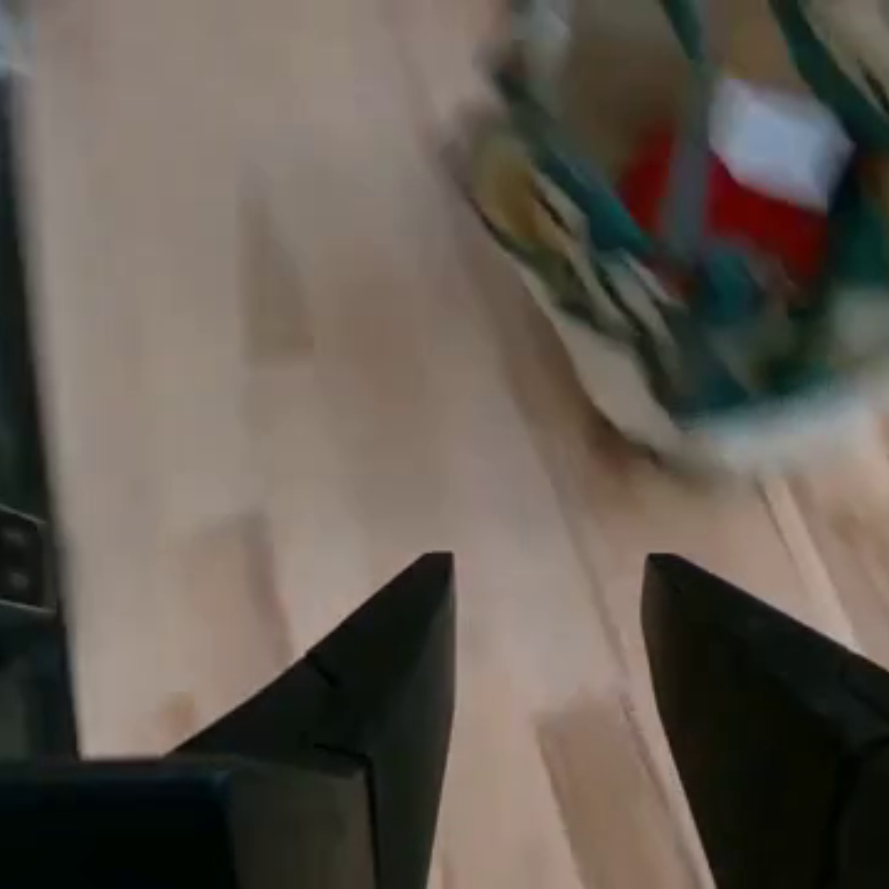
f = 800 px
sideways offset of the bag @ (x=732, y=371) from fingertips: right by 6.1 cm
TCP approach distance the bag @ (x=732, y=371): 13.3 cm
